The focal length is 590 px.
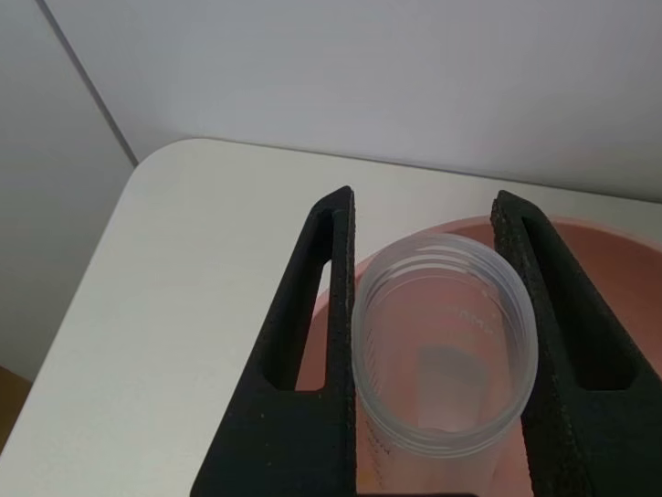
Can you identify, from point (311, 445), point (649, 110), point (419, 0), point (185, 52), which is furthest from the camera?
point (185, 52)

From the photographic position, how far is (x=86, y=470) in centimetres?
21.8

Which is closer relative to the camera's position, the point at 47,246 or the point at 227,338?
the point at 227,338

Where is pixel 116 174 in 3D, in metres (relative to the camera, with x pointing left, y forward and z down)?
(0.112, 0.318, -0.039)

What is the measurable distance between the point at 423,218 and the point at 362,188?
0.03m

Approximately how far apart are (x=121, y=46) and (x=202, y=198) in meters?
0.07

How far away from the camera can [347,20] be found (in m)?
0.20

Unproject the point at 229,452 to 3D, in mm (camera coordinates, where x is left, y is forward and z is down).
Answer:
(12, 73, 25)

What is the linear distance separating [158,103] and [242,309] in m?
0.10

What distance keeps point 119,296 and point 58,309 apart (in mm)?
356

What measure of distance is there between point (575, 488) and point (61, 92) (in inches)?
10.24

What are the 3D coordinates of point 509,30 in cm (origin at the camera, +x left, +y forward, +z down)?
(-5.8, 18.6, -7.1)

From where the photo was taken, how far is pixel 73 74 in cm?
24.8

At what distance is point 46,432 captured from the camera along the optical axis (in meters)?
0.23

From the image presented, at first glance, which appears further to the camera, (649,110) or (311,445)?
(649,110)

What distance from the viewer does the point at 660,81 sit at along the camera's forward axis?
0.19 m

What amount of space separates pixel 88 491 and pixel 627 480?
20.0 cm

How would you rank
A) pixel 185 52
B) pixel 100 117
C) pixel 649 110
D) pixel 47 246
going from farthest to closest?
pixel 47 246 → pixel 100 117 → pixel 185 52 → pixel 649 110

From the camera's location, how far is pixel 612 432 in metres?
0.07

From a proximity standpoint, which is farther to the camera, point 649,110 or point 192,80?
point 192,80

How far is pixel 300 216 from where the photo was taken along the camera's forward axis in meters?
0.26

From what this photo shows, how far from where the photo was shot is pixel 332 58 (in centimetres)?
21.2

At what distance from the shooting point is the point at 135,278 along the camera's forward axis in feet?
0.82
